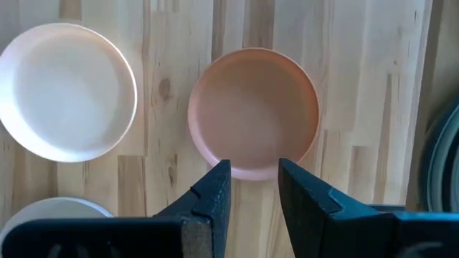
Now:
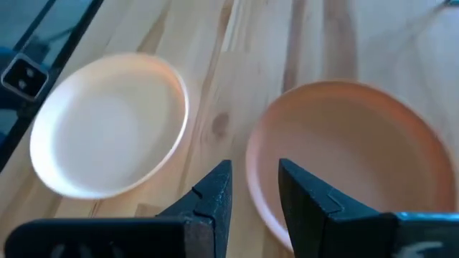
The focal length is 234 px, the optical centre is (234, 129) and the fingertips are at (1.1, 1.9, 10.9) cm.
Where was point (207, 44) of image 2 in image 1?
[134, 2]
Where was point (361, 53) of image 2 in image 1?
[277, 10]
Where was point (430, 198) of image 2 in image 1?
[305, 136]
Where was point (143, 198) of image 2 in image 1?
[120, 151]
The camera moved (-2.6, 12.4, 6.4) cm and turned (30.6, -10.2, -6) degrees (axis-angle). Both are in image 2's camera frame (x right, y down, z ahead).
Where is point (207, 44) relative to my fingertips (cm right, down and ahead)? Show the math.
Same point in image 1: (134, 2)
Lens distortion: small
With the camera's turn undone = (134, 2) rotated by (-30.6, 10.2, 6) degrees = (195, 134)
Parallax in y = 134 − 44 = 90 px
Pixels from centre = 134 − 129 = 5 px
Depth = (focal length × move down − pixels from centre × move ahead) ÷ parallax = (234 × 12.4 − 5 × 6.4) ÷ 90 = (2901.6 − 32) ÷ 90 = 2869.6 ÷ 90 = 31.9 cm
Right of the camera = (x − centre x) × depth ÷ focal length = (207 − 234) × 31.9 ÷ 234 = -3.7 cm
Down from the camera = (y − centre y) × depth ÷ focal length = (44 − 129) × 31.9 ÷ 234 = -11.6 cm
From the fingertips = (right, down, depth) − fingertips = (-3.7, -11.6, 31.9) − (1.1, 1.9, 10.9) = (-4.8, -13.5, 21.0) cm
If I closed now, would that point be between the fingertips? no
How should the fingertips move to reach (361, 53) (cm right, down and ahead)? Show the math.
Same point in image 1: (277, 10)
Lens distortion: small
With the camera's turn undone = (277, 10) rotated by (-30.6, 10.2, 6) degrees = (321, 149)
Parallax in y = 149 − 53 = 96 px
Pixels from centre = 149 − 129 = 20 px
Depth = (focal length × move down − pixels from centre × move ahead) ÷ parallax = (234 × 12.4 − 20 × 6.4) ÷ 96 = (2901.6 − 128) ÷ 96 = 2773.6 ÷ 96 = 28.9 cm
Right of the camera ≈ 15.9 cm
Down from the camera ≈ -9.5 cm
From the fingertips = (right, down, depth) − fingertips = (15.9, -9.5, 28.9) − (1.1, 1.9, 10.9) = (14.8, -11.4, 18.0) cm
If I closed now, would that point be between the fingertips? no
